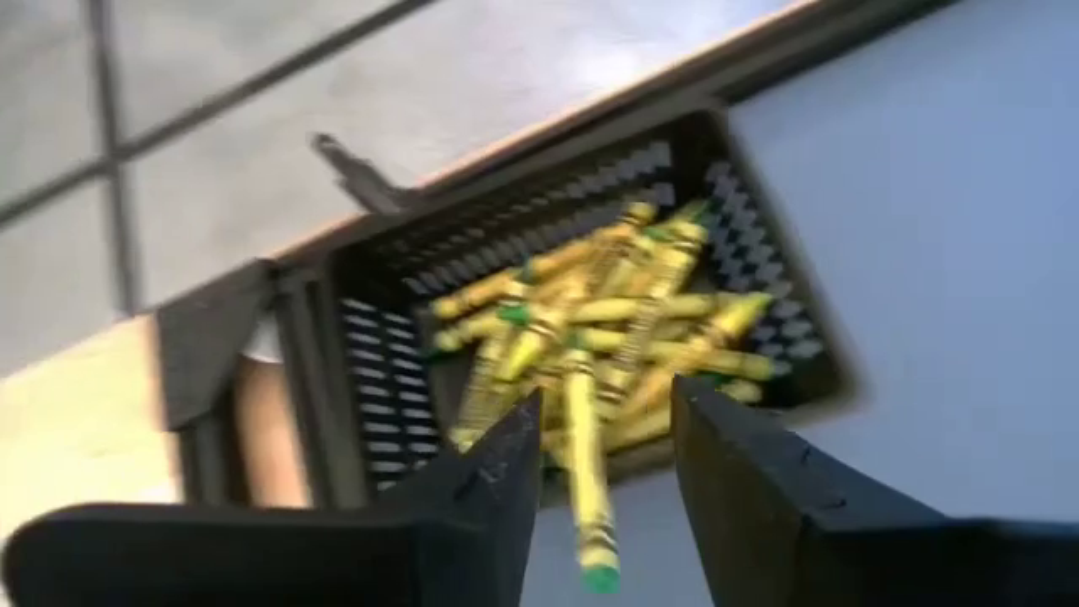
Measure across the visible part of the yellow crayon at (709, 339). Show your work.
Real span ~ 6.4 cm
Endpoints: (623, 416), (761, 294)
Span in pixels = sqrt((761 - 623)**2 + (416 - 294)**2) = 184 px
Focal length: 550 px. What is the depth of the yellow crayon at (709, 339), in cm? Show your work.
Distance from the camera = focal length * real span / span in pixels = 550 * 6.4 / 184 = 19.1 cm
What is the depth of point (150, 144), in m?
1.522
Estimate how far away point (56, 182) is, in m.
1.557
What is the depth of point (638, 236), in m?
0.209
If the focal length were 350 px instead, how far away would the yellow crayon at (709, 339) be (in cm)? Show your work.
Distance from the camera = focal length * real span / span in pixels = 350 * 6.4 / 184 = 12.2 cm
